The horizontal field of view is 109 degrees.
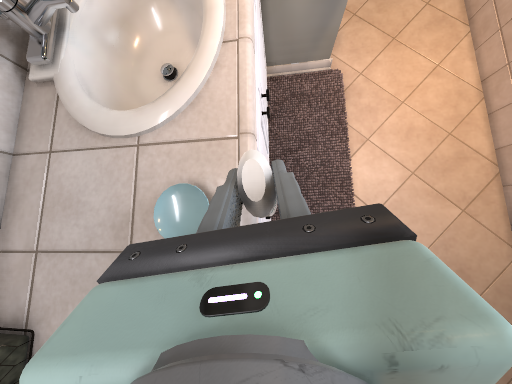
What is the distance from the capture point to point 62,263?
350mm

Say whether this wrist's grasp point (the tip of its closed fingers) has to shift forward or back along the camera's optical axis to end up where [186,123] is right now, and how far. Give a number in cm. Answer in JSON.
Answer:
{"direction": "forward", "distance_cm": 17.0}

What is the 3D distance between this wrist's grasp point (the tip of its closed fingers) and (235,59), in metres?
0.302

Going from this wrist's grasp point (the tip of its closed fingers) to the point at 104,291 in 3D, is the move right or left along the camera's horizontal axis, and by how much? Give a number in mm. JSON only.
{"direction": "left", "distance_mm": 52}

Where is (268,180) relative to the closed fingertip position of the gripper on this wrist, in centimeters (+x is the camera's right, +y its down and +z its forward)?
(0.8, 0.8, -4.1)

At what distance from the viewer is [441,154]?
1.033m

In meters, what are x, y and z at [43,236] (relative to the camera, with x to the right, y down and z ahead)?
(-0.420, 0.088, 0.364)

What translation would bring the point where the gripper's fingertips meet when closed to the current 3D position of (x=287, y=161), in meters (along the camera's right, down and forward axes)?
(0.193, -0.171, 0.950)

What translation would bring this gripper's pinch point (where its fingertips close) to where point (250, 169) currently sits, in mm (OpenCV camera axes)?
(-6, -1, -43)

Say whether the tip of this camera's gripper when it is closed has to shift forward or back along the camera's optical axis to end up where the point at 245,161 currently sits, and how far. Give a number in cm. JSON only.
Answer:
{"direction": "back", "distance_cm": 4.1}

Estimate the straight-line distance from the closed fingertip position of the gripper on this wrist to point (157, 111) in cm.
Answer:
28.7

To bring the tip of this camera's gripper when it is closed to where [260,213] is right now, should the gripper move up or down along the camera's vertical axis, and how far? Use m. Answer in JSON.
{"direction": "down", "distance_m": 0.034}

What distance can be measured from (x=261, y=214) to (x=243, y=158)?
0.158 feet

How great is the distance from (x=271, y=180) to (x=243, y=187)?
24 mm

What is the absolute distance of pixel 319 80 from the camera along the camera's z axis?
3.877ft

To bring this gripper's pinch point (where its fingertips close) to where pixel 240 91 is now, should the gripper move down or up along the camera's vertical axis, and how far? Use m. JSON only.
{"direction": "up", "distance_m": 0.174}

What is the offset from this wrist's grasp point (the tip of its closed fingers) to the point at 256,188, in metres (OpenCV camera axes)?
(-0.001, 0.014, -0.045)

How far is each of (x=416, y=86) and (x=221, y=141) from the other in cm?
138.6

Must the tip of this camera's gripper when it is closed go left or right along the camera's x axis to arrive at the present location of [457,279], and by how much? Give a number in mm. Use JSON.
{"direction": "right", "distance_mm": 44}

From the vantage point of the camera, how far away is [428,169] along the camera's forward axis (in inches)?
40.63
